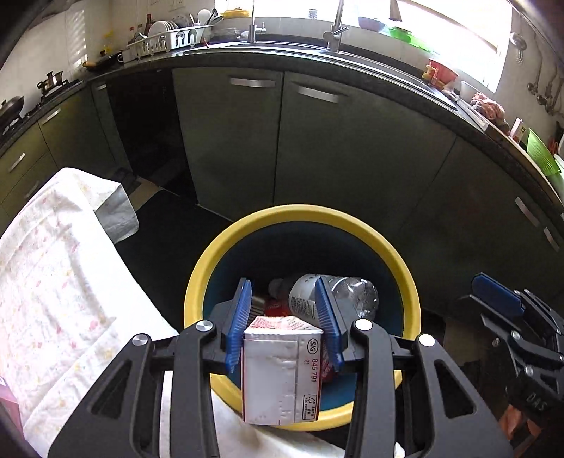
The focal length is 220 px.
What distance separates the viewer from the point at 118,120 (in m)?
0.782

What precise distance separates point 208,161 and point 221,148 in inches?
4.31

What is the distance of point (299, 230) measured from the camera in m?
0.259

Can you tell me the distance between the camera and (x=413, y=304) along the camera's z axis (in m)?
0.184

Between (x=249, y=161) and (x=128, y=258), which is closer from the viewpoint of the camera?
(x=249, y=161)

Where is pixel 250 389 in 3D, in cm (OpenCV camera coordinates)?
(-1.4, 7.3, 8.1)

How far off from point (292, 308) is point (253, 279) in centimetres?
6.2

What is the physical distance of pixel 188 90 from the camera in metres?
0.519

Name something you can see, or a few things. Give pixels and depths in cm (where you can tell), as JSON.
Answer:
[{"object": "clear plastic bottle", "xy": [338, 296]}, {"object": "yellow-rimmed blue trash bin", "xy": [303, 218], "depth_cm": 25.2}, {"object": "flowered white cloth", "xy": [53, 275]}]

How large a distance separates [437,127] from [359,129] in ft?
0.584

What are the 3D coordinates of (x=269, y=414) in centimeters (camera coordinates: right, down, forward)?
(-0.5, 8.7, 7.7)

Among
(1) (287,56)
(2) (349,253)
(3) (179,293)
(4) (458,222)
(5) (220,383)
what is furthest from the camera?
(3) (179,293)

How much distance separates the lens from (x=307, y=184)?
605mm

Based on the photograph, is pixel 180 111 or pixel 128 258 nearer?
pixel 180 111

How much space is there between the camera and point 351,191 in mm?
548

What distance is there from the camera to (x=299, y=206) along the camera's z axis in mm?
250

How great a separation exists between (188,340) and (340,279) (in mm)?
179

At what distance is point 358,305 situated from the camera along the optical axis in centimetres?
19.7
